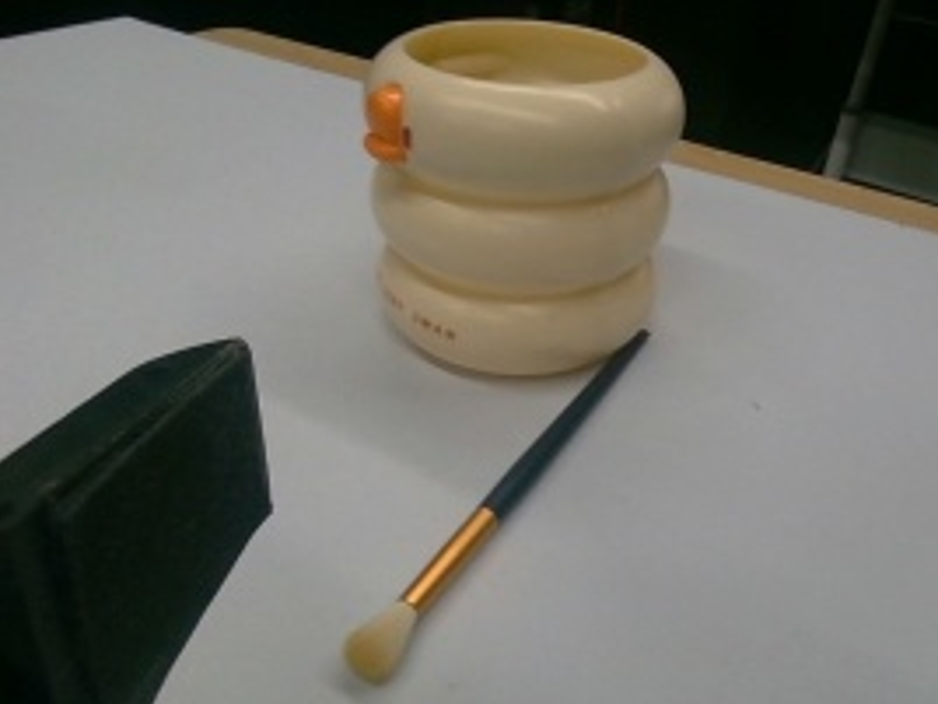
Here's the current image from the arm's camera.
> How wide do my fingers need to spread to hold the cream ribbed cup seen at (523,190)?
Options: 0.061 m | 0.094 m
0.094 m
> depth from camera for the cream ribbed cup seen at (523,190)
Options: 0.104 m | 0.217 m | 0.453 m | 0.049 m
0.217 m
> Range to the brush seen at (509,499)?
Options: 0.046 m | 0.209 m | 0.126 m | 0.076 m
0.209 m
